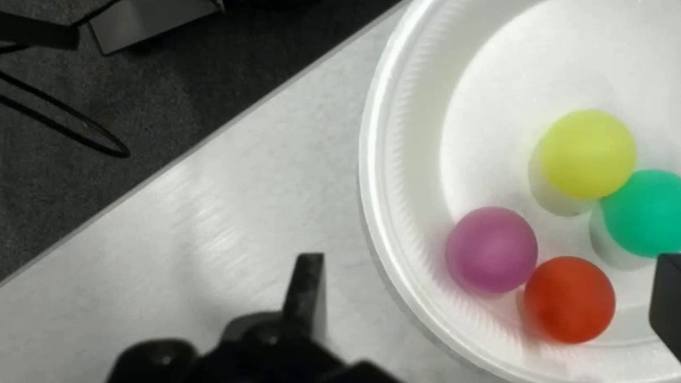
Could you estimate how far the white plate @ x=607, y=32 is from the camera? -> 27.1 centimeters
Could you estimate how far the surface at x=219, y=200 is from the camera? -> 30.0 centimeters
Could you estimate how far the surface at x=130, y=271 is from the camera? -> 30.8 centimeters
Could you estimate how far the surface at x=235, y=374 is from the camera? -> 11.3 centimeters
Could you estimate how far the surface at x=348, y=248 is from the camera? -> 29.9 centimeters
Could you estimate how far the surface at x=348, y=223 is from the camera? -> 29.7 centimeters
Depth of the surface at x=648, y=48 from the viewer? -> 27.1 centimeters
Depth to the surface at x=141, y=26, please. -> 99.9 centimeters
